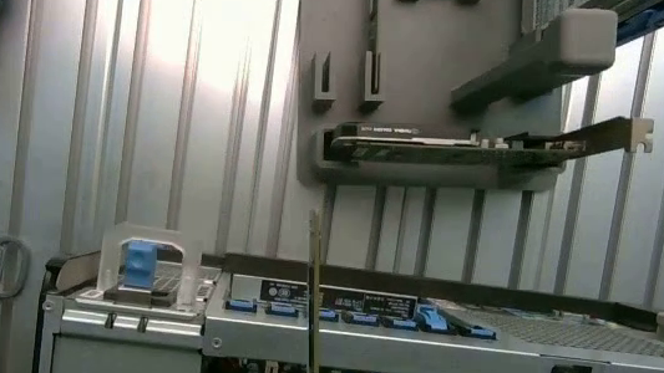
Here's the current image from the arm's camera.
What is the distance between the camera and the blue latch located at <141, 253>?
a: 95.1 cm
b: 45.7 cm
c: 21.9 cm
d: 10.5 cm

c: 21.9 cm

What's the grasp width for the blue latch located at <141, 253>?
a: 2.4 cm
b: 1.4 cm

b: 1.4 cm

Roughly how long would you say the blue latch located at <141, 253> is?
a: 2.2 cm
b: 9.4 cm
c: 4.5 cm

a: 2.2 cm

